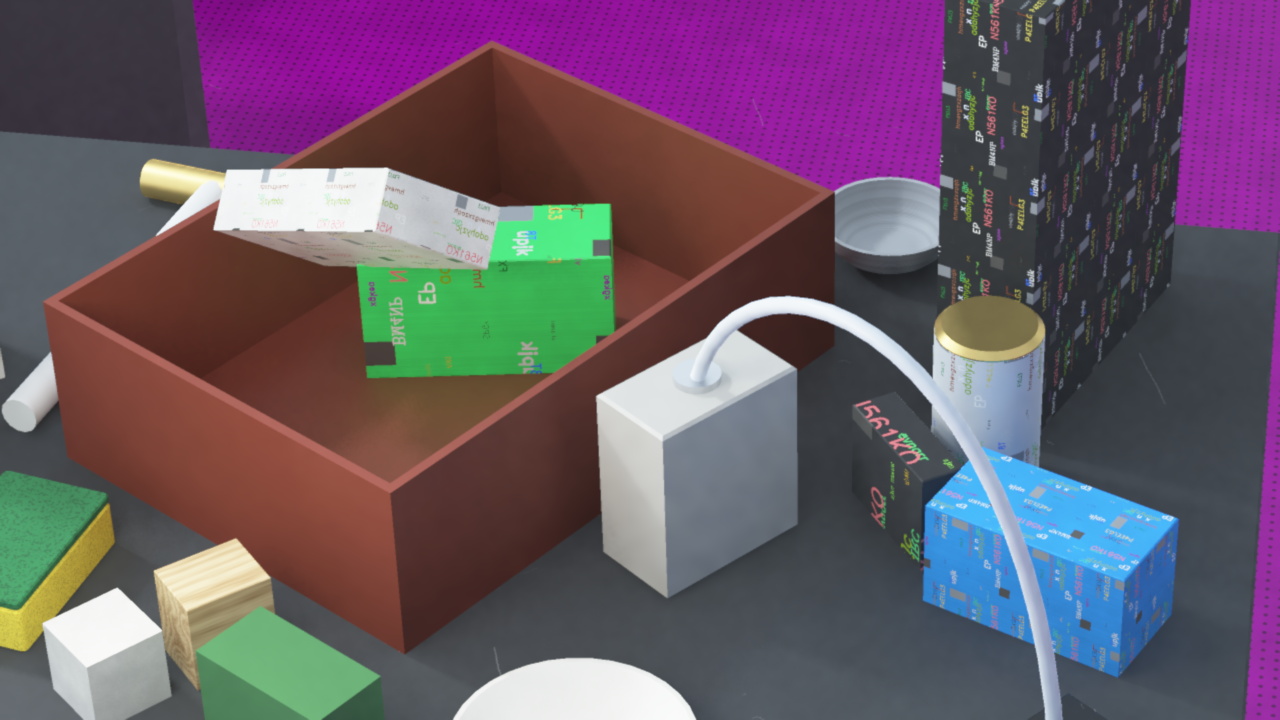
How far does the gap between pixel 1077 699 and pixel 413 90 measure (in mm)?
657

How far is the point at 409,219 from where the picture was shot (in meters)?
2.07

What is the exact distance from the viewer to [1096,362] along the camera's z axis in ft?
7.35

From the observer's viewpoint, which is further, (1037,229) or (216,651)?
(1037,229)

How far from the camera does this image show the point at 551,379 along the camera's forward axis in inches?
80.61

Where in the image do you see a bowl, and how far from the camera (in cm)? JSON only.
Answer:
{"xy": [887, 224], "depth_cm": 237.5}

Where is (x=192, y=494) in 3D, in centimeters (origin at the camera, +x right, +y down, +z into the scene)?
(-27.2, 8.2, 211.4)

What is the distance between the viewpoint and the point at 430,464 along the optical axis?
6.510ft

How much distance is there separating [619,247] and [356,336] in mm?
198

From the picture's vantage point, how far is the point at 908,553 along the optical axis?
2.09m

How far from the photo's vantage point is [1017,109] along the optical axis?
204.1cm

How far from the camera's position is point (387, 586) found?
2.01m

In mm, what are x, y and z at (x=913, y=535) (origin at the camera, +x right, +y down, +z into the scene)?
(163, 105, 2076)

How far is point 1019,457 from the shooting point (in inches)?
82.73

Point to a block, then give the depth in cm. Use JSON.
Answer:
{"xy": [208, 599], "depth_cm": 198.4}

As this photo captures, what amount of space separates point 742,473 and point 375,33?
2.18 meters

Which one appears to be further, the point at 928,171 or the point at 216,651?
the point at 928,171

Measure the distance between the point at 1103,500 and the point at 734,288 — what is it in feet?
0.93
